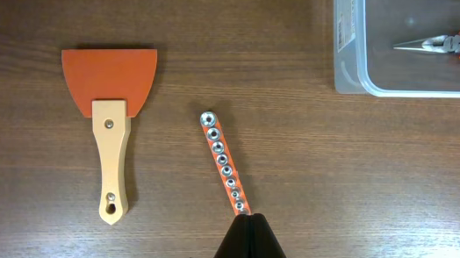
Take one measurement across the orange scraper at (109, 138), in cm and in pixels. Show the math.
True span: about 18.0 cm
Edge pixels: (109, 49), (109, 223)
Span in the image = 223 - 49 = 174 px
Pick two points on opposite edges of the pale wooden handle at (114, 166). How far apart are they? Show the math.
True span: about 12.3 cm
Edge pixels: (109, 100), (118, 219)
Span in the image = sqrt((118 - 109)^2 + (219 - 100)^2) = 119 px
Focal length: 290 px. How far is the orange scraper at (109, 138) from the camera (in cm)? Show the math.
Distance = focal length * true span / span in the image = 290 * 18.0 / 174 = 30.0 cm
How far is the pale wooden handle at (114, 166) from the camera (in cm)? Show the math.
Distance = focal length * true span / span in the image = 290 * 12.3 / 119 = 30.0 cm
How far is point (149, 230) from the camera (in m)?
0.31
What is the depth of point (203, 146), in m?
0.31
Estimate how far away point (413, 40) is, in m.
0.32
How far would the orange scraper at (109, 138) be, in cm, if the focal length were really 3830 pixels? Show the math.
Distance = focal length * true span / span in the image = 3830 * 18.0 / 174 = 396.2 cm
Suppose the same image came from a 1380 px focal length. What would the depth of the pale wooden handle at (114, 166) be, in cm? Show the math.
Distance = focal length * true span / span in the image = 1380 * 12.3 / 119 = 142.6 cm
